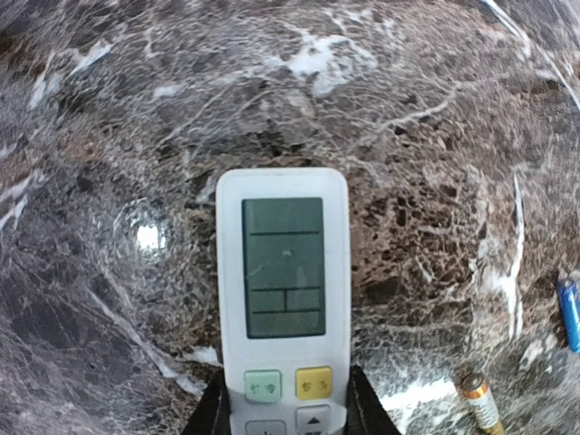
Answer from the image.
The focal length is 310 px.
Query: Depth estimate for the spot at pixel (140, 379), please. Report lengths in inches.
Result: It's roughly 3.7 in from the lens.
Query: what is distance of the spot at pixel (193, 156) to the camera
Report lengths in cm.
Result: Roughly 9.9 cm from the viewpoint.
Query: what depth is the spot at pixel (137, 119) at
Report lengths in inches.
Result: Maybe 3.9 in.
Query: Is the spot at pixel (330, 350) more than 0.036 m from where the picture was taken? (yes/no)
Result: Yes
